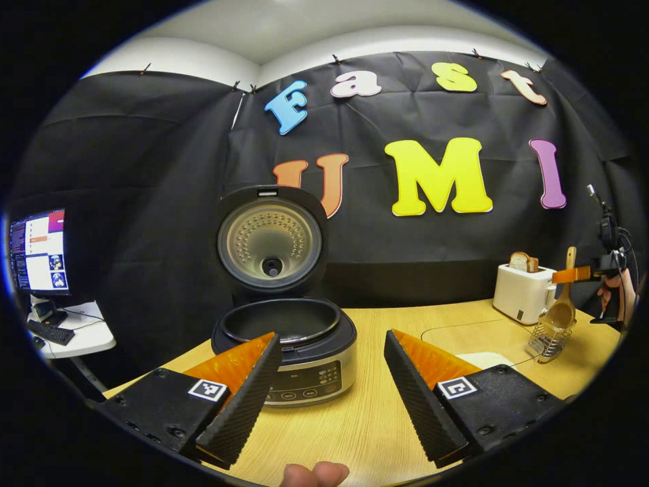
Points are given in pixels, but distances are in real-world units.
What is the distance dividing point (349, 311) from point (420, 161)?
0.598 m

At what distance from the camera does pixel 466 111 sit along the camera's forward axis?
1.611 feet

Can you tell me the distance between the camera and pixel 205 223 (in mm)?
853

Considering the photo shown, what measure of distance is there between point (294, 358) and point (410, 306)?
0.556m

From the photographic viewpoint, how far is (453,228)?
577mm

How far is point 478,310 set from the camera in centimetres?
51.5

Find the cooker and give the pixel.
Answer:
(286, 337)

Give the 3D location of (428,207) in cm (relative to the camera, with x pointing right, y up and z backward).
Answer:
(31.8, 12.5, -60.3)

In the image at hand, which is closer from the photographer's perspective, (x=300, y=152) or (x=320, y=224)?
(x=320, y=224)

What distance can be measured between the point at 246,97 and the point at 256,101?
0.110 meters

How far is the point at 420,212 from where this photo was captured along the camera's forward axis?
24.17 inches

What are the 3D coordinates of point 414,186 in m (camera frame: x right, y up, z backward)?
(0.279, 0.203, -0.611)

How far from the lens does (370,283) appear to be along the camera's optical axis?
69.4cm

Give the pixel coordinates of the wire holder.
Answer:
(547, 337)

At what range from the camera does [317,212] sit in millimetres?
390

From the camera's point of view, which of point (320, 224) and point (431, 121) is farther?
point (431, 121)

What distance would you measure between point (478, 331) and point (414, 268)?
303 mm

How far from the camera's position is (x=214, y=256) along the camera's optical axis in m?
0.381

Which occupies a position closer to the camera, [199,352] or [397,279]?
[199,352]
